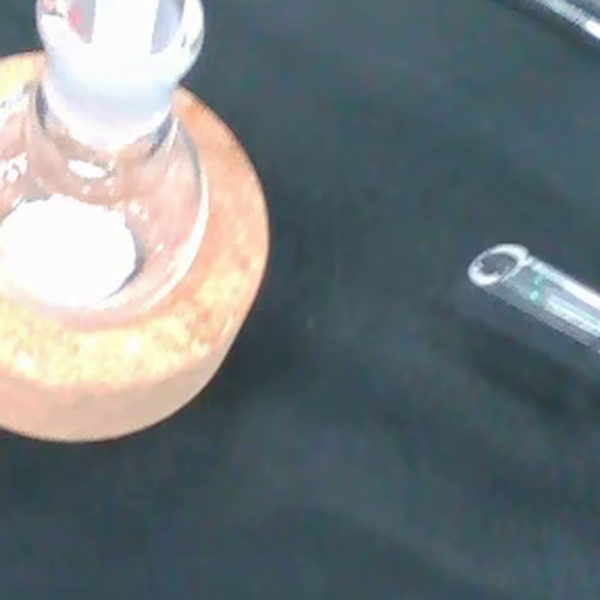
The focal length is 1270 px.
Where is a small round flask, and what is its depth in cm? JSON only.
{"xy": [80, 180], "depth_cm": 24.2}
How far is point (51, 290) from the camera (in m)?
0.252
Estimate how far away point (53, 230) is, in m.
0.250
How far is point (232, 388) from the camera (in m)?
0.286
